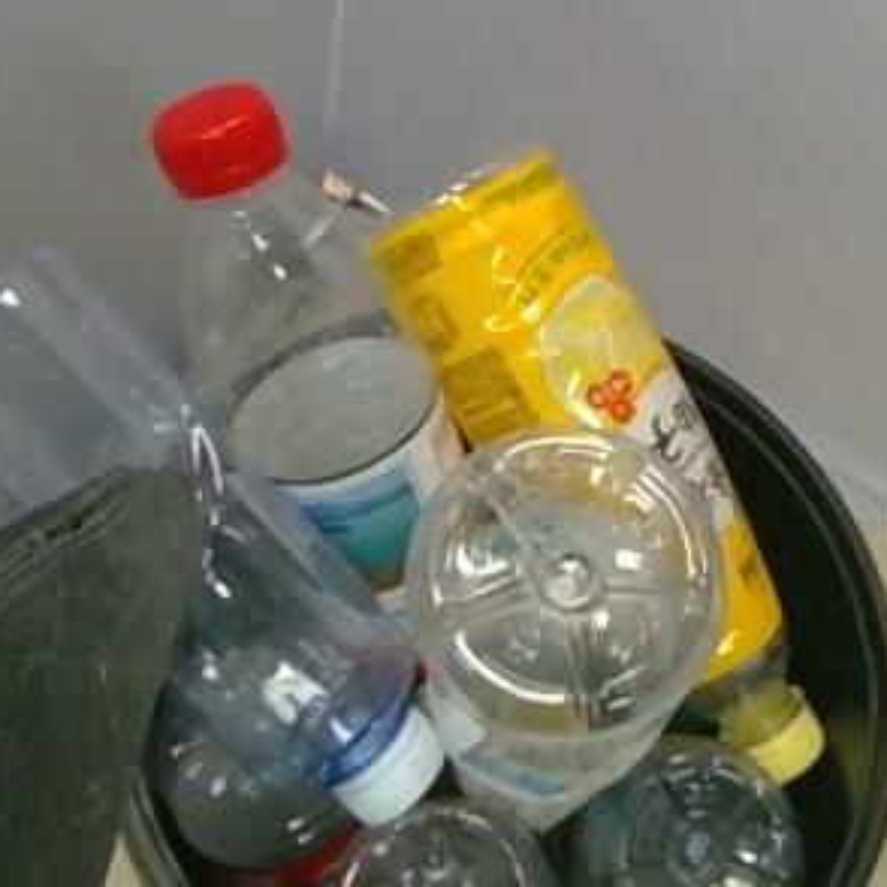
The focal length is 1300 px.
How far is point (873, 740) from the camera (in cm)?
39.8
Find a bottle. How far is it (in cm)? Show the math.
Location: (309, 372)
Opposite edges: (198, 394), (382, 290)
Span in pixels = √((382 - 198)² + (394 - 290)²) = 211 px
Physical span ≈ 5.9 cm
Distance = focal length · physical span / span in pixels = 1300 · 5.9 / 211 = 36.4 cm
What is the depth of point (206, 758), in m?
0.358
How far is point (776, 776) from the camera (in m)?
0.413
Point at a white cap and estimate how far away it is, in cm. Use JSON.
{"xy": [378, 794], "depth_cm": 35.7}
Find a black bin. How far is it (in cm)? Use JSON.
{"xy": [797, 508], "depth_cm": 44.1}
